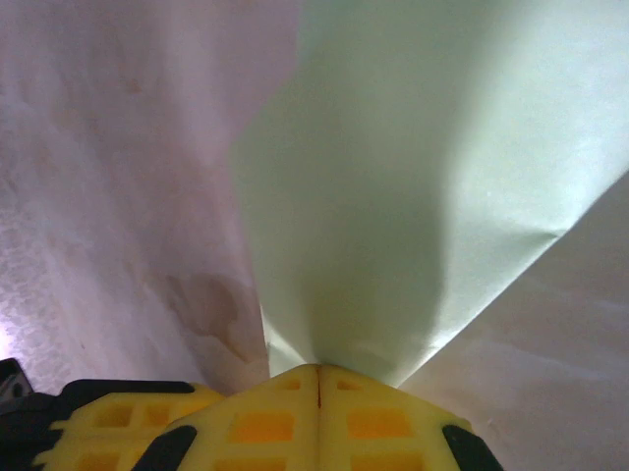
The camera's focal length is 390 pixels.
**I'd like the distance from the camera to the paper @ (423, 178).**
Approximately 69 mm.

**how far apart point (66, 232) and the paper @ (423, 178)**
Approximately 203 mm.

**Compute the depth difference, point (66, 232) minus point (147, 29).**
Approximately 91 mm.

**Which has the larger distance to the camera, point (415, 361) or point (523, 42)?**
Point (415, 361).

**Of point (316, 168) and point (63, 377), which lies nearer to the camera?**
Point (316, 168).

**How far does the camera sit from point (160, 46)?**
Approximately 111 mm.

